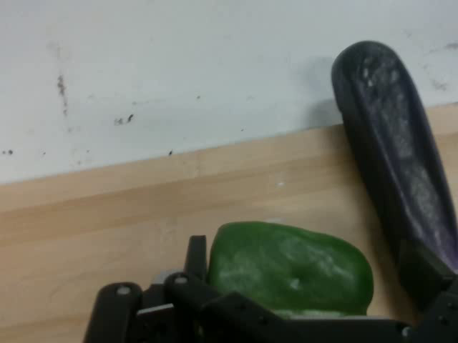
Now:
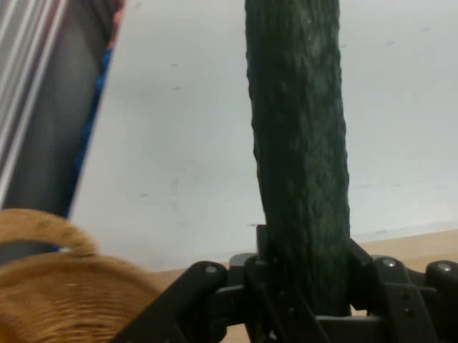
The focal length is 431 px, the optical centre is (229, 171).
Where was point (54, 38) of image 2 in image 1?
out of view
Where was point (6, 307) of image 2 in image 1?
out of view
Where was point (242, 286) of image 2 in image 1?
on the gripper
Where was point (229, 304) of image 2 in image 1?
moved
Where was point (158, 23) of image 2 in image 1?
out of view
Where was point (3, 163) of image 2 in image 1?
out of view
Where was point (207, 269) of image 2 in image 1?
on the gripper
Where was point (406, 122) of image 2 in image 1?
[219, 25]
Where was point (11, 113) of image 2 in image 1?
out of view
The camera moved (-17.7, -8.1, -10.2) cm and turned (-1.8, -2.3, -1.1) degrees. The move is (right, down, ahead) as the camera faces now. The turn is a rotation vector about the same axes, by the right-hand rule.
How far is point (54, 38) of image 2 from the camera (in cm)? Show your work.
Same point in image 1: out of view, so can't triangulate
Depth ≈ 64.6 cm
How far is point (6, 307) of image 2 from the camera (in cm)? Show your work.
Same point in image 1: out of view, so can't triangulate
Depth ≈ 35.6 cm
